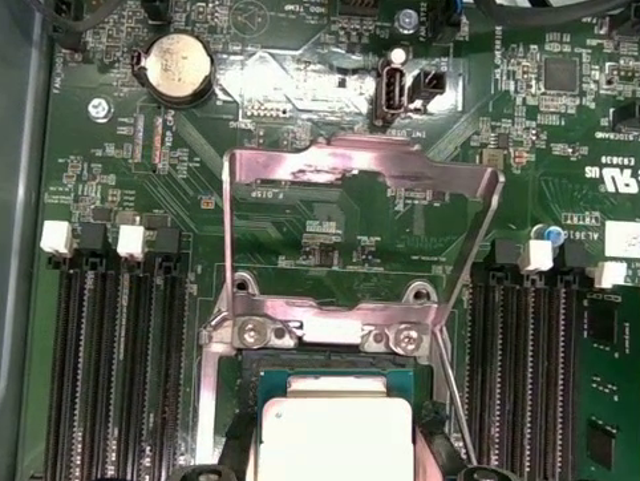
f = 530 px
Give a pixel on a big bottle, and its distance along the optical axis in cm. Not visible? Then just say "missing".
missing

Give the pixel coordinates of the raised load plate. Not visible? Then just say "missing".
(360, 162)

